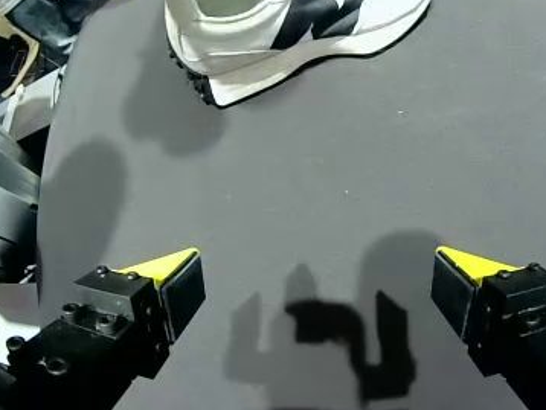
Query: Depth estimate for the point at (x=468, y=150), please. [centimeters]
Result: The point at (x=468, y=150) sits 23.6 cm from the camera.
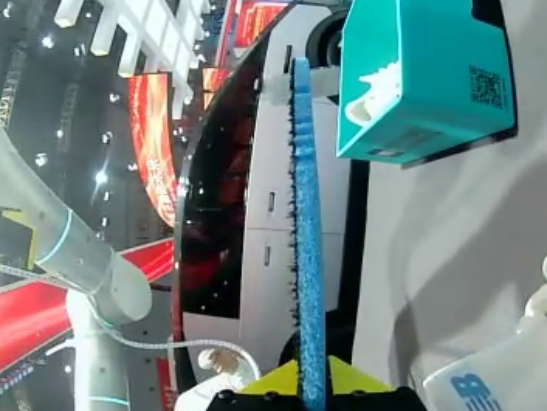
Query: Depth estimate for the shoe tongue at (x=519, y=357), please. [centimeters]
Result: The shoe tongue at (x=519, y=357) sits 11.1 cm from the camera.
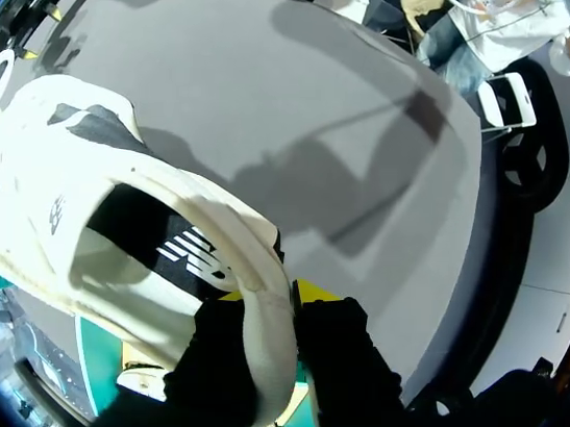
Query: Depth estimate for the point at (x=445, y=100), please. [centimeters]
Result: The point at (x=445, y=100) sits 37.6 cm from the camera.
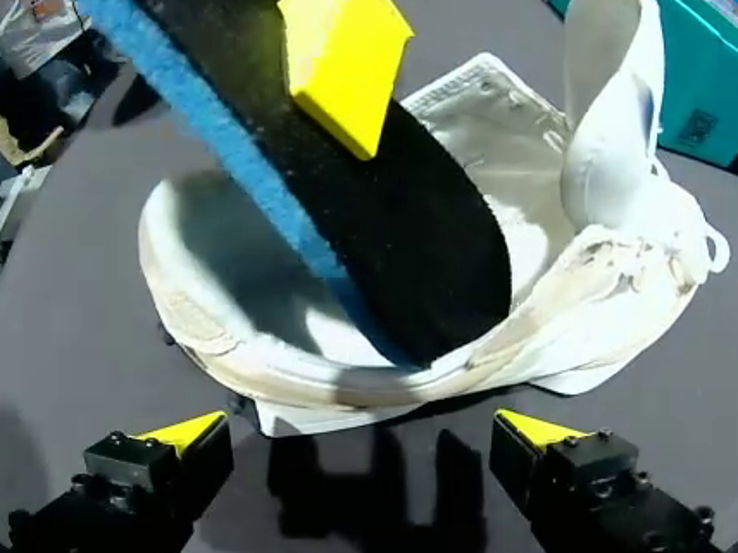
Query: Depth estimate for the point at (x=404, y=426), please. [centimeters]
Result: The point at (x=404, y=426) sits 16.3 cm from the camera.
